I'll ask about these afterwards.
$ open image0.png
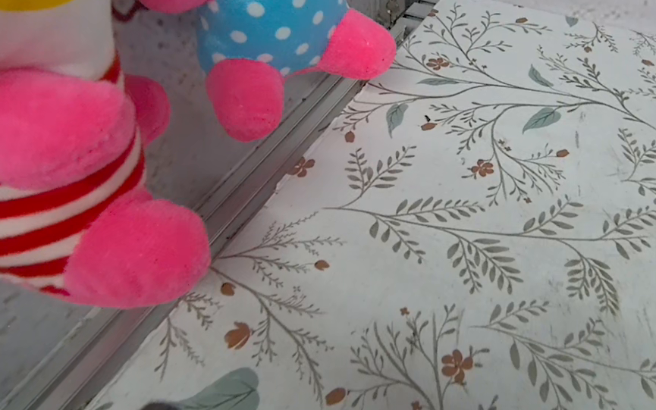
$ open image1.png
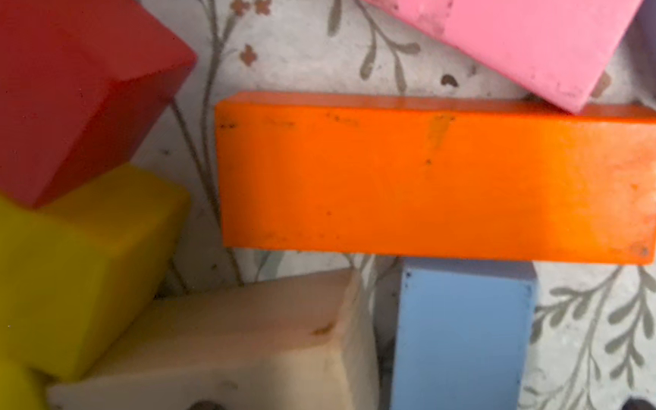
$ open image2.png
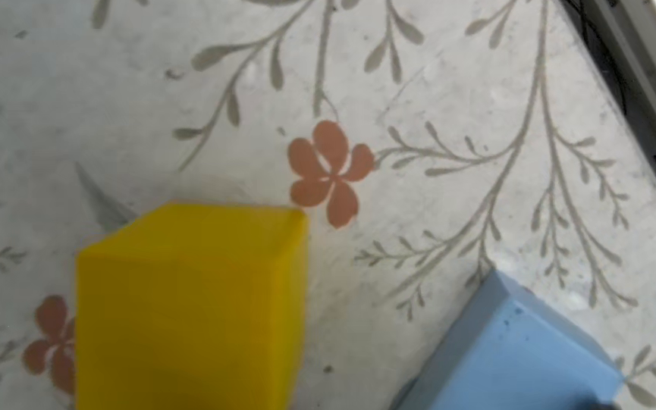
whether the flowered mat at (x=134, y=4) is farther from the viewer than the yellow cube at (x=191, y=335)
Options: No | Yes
Yes
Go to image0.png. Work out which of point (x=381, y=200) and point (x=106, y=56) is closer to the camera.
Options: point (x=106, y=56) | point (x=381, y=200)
point (x=106, y=56)
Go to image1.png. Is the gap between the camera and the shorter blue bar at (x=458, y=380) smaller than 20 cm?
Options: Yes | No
Yes
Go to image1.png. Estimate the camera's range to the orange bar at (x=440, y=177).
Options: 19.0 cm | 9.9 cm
9.9 cm
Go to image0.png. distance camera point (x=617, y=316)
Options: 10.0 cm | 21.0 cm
21.0 cm
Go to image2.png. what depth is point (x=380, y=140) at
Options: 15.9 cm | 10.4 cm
10.4 cm
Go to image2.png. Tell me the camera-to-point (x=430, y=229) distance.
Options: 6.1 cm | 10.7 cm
10.7 cm
